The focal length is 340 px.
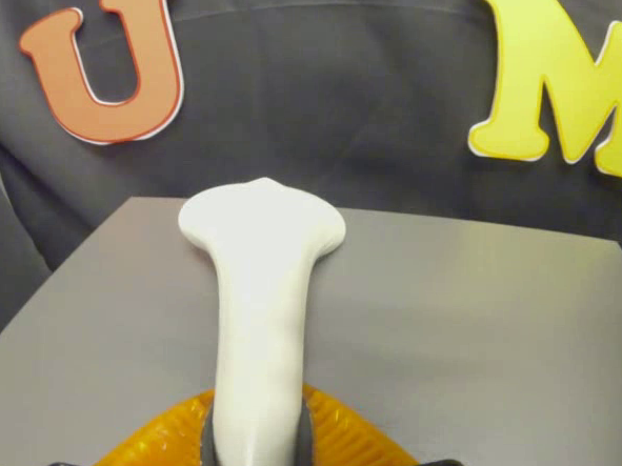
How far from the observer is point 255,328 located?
119 mm

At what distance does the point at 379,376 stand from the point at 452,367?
35 millimetres

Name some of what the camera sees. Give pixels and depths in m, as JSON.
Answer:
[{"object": "grey table", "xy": [504, 345], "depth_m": 0.138}, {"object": "garment steamer", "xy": [260, 313], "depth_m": 0.124}]

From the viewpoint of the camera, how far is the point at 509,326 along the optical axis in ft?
0.481

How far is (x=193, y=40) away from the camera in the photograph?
0.301m

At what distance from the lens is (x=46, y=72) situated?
0.307 m

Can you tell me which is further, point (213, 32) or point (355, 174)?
point (355, 174)

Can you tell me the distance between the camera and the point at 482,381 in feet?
0.408

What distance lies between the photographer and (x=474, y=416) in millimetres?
111

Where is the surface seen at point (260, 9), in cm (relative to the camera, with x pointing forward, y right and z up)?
(27.8, -4.0, 27.1)

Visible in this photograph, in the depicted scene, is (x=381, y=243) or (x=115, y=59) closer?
(x=381, y=243)

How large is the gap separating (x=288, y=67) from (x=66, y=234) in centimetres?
51.6

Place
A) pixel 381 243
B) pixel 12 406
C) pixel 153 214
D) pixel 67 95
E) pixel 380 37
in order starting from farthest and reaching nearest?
pixel 67 95
pixel 380 37
pixel 153 214
pixel 381 243
pixel 12 406

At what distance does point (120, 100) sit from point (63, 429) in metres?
0.418

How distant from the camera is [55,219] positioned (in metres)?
0.493

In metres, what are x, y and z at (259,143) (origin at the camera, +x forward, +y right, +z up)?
(0.386, -0.058, 0.122)

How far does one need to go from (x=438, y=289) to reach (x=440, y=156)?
0.833 ft

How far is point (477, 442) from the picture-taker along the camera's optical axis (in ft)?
0.330
